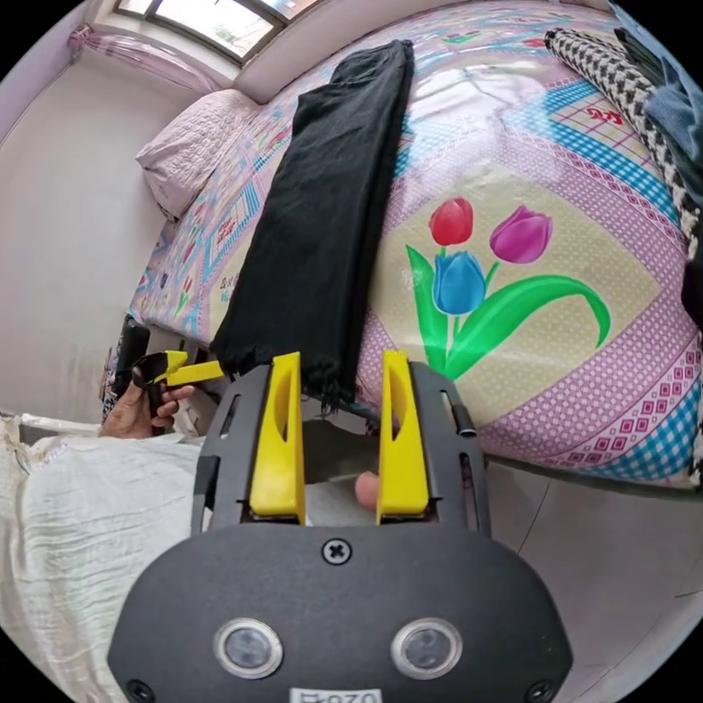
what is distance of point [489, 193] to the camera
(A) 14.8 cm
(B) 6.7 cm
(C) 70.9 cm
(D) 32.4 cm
(A) 14.8 cm
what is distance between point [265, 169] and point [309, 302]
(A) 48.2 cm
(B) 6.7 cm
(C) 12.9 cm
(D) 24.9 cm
(A) 48.2 cm
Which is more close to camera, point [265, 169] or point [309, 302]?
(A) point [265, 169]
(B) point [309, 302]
(B) point [309, 302]
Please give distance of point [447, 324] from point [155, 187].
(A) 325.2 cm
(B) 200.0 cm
(B) 200.0 cm
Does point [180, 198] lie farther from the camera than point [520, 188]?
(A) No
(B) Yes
(B) Yes
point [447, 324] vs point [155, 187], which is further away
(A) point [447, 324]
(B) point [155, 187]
(B) point [155, 187]
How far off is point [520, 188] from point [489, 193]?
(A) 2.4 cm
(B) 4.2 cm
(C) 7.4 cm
(A) 2.4 cm
